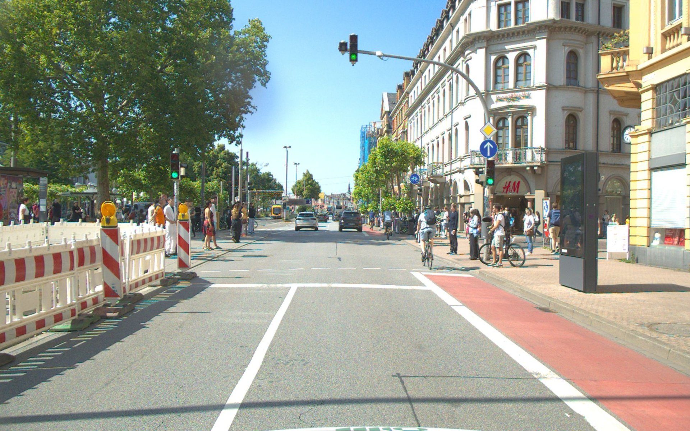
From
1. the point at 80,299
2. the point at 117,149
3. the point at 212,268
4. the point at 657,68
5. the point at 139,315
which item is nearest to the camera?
the point at 80,299

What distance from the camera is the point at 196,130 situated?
105 ft

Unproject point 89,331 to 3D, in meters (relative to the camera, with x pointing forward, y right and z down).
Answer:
(7.78, -3.50, 1.53)

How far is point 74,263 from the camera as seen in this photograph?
7633 millimetres

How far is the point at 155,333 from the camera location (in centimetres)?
730

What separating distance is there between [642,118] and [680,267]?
15.5 feet

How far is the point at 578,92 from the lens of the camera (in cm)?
3750

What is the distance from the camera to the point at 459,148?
42868 mm

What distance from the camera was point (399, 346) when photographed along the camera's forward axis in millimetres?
6578

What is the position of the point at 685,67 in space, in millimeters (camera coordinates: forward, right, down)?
(15817, 9116, -3757)

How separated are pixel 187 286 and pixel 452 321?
19.0 feet

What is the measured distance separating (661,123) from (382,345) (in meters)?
14.4

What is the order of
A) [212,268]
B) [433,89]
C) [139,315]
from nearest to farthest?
[139,315] < [212,268] < [433,89]

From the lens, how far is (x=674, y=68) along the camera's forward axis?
16323 millimetres

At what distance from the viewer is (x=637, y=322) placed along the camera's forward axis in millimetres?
8072

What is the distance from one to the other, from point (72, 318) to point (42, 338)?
0.59 meters

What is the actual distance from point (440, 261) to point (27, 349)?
548 inches

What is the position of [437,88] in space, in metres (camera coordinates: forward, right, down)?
(52.51, 7.84, -10.63)

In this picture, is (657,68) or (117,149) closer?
(657,68)

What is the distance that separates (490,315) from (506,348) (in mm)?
2112

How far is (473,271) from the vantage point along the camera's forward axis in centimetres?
1575

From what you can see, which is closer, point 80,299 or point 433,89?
point 80,299

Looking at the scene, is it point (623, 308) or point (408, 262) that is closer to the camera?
point (623, 308)
